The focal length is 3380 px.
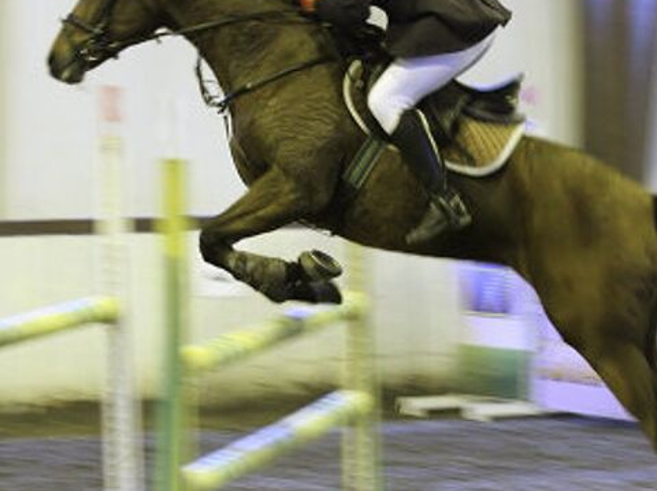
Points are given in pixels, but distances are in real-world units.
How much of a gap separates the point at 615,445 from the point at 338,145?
6128 mm

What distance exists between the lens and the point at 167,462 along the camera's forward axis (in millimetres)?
8106

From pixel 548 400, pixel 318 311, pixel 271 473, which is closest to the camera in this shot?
pixel 318 311

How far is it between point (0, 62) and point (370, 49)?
28.6 feet

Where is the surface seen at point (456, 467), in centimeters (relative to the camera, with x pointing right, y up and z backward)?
(57, -99, -1504)

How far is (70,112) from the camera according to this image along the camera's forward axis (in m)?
19.4

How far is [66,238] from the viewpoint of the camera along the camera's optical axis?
17921mm

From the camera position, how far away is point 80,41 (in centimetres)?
1104

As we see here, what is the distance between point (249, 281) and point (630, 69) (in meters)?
9.71

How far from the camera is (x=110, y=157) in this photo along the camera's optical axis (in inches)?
402

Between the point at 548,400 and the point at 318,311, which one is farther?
the point at 548,400

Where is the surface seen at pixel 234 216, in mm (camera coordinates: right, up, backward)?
(-284, 87, -10273)

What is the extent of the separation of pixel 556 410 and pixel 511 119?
7.13m

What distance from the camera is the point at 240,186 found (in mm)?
20043

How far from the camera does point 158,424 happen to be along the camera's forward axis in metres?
8.22

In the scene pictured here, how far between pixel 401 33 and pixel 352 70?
231mm

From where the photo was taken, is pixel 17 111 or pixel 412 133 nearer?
pixel 412 133

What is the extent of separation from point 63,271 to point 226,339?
897cm

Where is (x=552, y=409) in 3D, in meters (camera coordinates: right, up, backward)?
(1.18, -0.86, -17.80)

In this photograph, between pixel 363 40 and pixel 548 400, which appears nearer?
pixel 363 40

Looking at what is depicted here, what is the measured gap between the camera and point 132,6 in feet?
36.3

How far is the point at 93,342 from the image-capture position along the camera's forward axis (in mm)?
17875

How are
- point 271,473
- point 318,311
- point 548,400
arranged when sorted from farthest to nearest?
point 548,400
point 271,473
point 318,311
